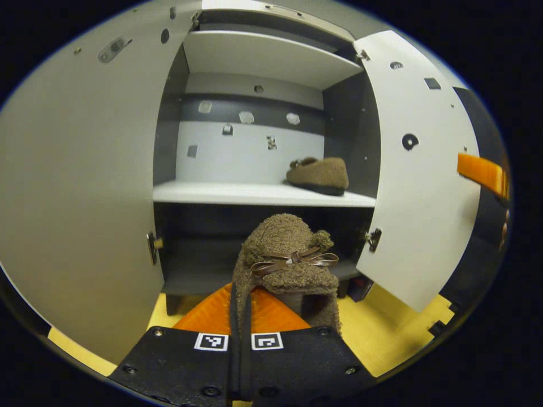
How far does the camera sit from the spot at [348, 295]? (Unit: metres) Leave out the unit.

0.443

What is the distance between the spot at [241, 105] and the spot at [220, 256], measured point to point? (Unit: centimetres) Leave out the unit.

49.8

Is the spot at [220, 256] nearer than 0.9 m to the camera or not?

Yes

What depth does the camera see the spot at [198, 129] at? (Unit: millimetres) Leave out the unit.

465

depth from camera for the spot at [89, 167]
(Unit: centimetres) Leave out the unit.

7.9

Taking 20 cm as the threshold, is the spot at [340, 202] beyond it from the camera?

Yes

